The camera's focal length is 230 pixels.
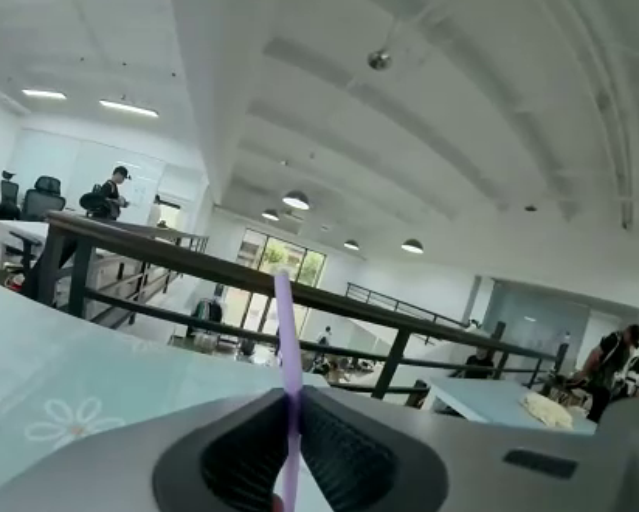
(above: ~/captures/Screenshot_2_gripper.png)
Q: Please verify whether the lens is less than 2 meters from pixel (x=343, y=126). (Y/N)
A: N
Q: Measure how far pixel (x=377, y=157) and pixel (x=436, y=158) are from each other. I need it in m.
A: 1.12
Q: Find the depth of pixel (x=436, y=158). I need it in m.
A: 3.84
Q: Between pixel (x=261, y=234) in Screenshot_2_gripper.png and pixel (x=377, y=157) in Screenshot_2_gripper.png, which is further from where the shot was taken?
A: pixel (x=261, y=234) in Screenshot_2_gripper.png
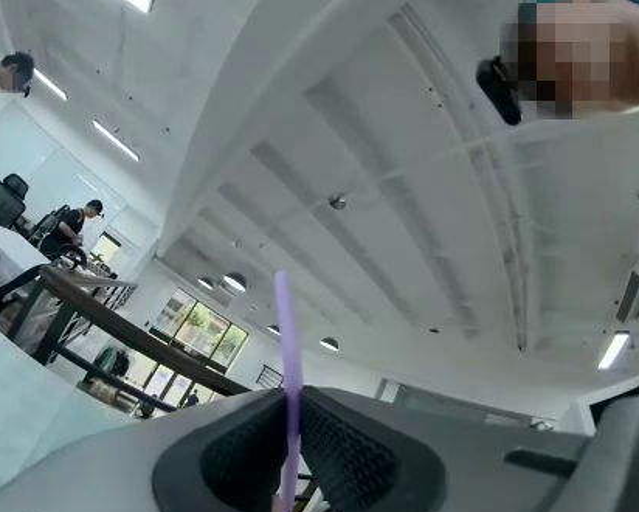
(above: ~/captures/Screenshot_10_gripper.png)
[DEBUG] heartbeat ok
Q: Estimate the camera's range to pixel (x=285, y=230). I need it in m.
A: 4.67
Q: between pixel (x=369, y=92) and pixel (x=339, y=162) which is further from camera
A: pixel (x=339, y=162)
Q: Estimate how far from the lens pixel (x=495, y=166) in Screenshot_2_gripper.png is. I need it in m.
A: 3.38
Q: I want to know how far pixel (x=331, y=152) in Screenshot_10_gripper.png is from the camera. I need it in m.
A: 2.82
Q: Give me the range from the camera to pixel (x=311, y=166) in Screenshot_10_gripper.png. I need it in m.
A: 3.15
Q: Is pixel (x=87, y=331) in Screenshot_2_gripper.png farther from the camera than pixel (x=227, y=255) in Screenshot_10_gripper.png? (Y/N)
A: N
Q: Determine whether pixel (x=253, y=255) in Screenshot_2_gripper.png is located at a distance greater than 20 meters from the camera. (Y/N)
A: N
